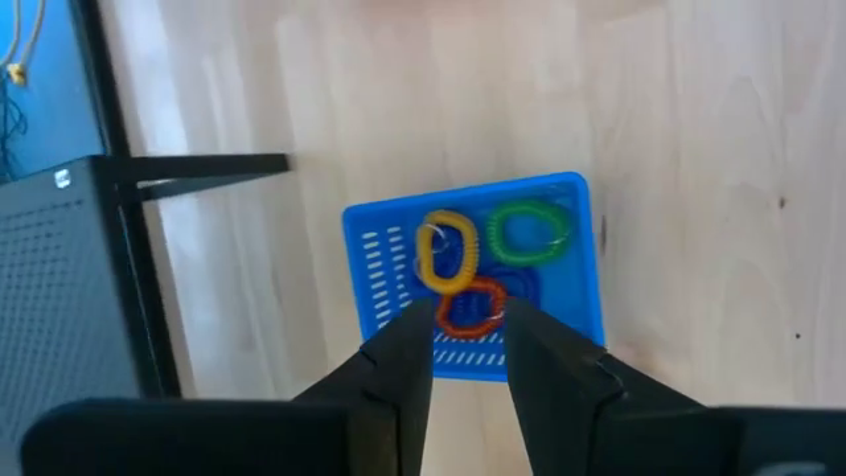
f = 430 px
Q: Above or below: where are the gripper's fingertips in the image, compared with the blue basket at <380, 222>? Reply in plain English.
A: The gripper's fingertips appear below the blue basket at <380, 222> in the image.
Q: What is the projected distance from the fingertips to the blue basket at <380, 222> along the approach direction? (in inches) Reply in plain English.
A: Still 7.3 in.
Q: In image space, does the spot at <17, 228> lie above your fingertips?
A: Yes.
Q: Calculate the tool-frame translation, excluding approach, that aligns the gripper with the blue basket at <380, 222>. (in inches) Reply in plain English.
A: Shift 1.7 in left and 1.3 in down.
